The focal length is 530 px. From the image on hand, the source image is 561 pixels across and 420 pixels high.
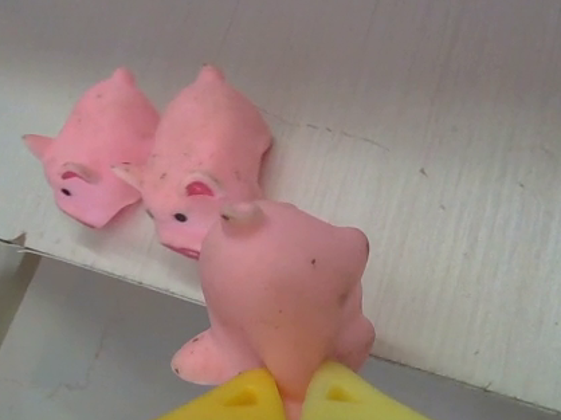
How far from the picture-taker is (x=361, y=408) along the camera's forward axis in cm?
7.6

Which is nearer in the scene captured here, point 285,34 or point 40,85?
point 285,34

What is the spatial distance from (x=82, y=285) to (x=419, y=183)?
0.676m

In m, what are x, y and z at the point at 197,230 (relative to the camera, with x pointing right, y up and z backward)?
(-0.021, -0.005, -0.132)

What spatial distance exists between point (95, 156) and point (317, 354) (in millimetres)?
98

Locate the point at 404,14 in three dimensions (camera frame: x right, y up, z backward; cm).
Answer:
(3.4, 5.3, -14.1)

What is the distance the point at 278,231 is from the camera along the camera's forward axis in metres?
0.087

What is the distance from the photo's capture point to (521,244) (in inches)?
4.15

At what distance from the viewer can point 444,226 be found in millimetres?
115

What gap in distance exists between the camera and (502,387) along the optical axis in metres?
0.099

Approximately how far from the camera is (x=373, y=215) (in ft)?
0.412

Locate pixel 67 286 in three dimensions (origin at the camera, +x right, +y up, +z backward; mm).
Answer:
(-295, -106, -732)

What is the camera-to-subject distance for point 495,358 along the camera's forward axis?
0.101 m

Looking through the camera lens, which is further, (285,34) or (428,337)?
(285,34)

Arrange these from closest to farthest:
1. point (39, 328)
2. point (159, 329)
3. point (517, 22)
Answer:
1. point (517, 22)
2. point (159, 329)
3. point (39, 328)

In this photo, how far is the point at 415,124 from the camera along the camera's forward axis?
0.128 meters

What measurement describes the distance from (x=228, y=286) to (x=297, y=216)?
17mm

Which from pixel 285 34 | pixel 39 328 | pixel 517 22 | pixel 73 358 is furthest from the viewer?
pixel 39 328

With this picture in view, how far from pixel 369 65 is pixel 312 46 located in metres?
0.022

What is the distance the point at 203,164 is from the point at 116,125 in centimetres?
4.4

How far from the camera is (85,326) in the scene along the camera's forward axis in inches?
27.02

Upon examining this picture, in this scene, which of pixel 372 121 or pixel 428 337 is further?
pixel 372 121
